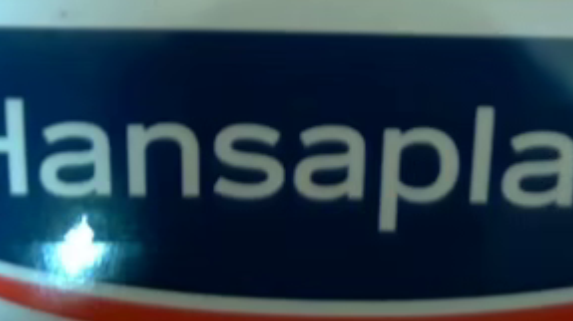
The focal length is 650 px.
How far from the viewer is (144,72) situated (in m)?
0.052

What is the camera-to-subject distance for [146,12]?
0.051 m

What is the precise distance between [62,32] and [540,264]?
4.3 centimetres

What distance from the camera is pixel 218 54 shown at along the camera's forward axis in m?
0.051

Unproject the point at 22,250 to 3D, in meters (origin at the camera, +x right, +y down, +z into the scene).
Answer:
(-0.023, 0.008, 0.055)

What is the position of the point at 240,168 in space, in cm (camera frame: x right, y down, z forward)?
(-0.4, 0.1, 5.3)

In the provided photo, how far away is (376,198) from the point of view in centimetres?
5.3

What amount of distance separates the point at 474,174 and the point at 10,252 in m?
0.040

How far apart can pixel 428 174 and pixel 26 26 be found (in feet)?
0.112

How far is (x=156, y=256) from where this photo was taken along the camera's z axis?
0.055 m

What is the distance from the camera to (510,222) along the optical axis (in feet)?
0.175

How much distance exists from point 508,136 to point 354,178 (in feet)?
0.041

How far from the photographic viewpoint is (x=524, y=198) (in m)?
0.053

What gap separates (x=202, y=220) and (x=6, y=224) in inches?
0.66

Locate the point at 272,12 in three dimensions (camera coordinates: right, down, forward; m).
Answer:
(-0.001, -0.011, 0.051)

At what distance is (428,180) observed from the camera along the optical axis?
5.3 cm

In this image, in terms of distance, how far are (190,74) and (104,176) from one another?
0.037 ft

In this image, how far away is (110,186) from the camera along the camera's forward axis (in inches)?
2.11
